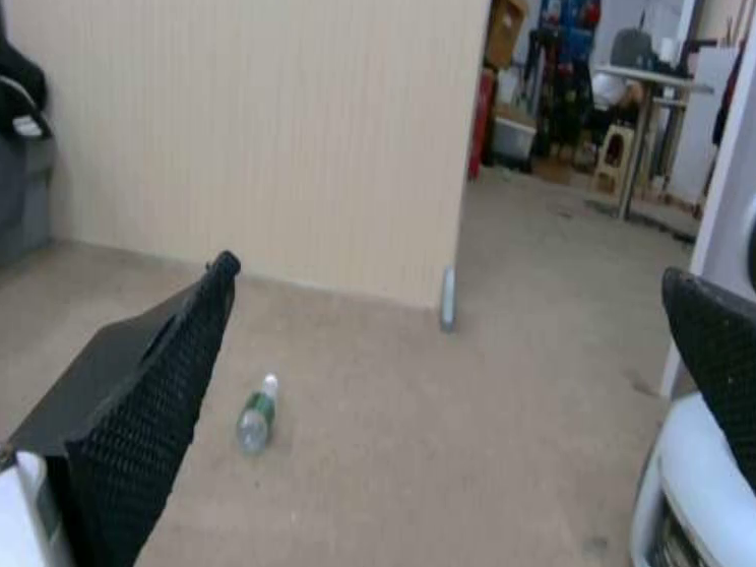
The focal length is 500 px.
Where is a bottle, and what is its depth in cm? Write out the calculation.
Location: (257, 416)
Opposite edges: (249, 453), (267, 374)
Size in pixels = sqrt((267 - 249)^2 + (453 - 374)^2) = 81 px
True size ≈ 15.0 cm
Distance from the camera = focal length * true size / size in pixels = 500 * 15.0 / 81 = 92.6 cm
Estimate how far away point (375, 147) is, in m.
1.446
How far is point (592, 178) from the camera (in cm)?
483.0
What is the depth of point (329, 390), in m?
1.095
